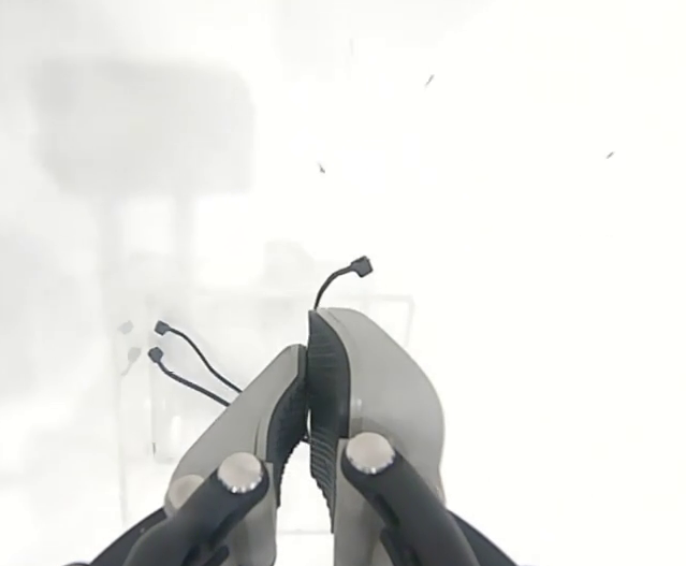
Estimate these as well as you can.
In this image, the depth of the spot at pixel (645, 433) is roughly 23 cm.
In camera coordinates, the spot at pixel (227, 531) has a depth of 7 cm.
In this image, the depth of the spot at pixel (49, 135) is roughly 16 cm.
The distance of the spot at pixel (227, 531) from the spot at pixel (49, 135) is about 15 cm.
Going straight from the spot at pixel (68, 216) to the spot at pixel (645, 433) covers 27 cm.
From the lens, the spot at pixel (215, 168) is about 17 cm away.
